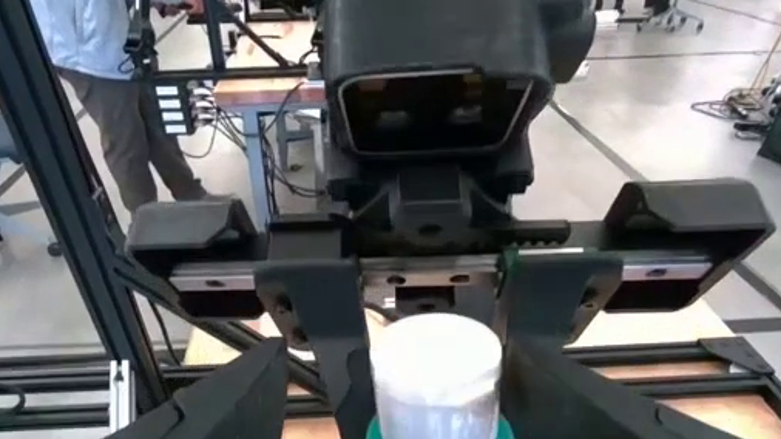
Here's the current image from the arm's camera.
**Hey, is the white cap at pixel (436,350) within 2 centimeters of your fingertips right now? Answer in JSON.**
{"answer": true}

